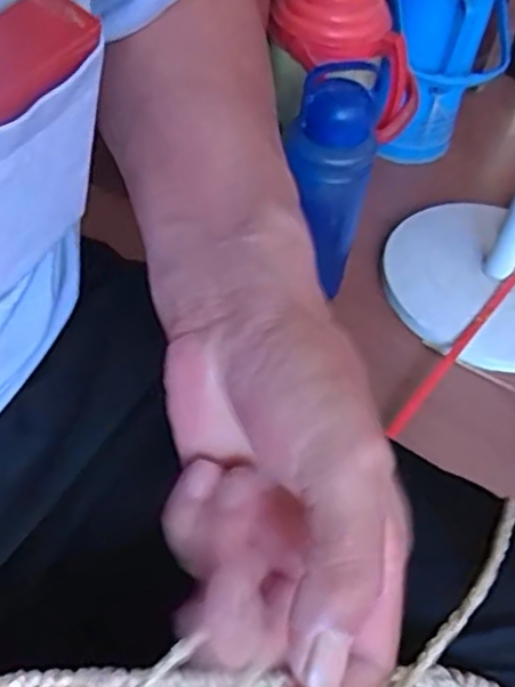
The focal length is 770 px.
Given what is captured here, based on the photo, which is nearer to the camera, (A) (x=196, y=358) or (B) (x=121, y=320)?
(A) (x=196, y=358)

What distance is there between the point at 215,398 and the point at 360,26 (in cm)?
76.1

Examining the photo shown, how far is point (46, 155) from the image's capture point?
0.24 meters

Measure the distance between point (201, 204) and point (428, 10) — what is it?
2.934 feet

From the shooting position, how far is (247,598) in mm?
257

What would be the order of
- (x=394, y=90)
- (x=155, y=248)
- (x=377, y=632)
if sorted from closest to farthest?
(x=377, y=632) → (x=155, y=248) → (x=394, y=90)

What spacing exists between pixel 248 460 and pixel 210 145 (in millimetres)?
126

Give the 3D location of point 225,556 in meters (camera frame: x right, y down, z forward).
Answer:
(-0.011, 0.074, 0.264)

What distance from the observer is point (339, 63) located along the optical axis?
0.92 m

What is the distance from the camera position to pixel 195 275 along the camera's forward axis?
28.5 centimetres

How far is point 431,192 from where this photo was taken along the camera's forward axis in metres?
1.27

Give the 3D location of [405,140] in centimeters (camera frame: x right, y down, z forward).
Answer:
(22.8, -31.2, 119.1)

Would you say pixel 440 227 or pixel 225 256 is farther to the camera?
pixel 440 227

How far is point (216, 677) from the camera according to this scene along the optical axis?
26.5cm

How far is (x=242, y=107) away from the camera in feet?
1.06

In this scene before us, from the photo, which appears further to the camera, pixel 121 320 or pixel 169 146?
pixel 121 320

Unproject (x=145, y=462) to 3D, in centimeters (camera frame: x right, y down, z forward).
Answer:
(-5.2, 5.6, 35.4)

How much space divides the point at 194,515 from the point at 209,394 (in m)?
0.04

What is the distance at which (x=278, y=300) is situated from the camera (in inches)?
10.30

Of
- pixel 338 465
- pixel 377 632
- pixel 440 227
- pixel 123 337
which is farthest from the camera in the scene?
pixel 440 227

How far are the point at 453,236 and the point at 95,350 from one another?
0.86 metres

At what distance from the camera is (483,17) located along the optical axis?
1072mm

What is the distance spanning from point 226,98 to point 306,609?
0.21 meters
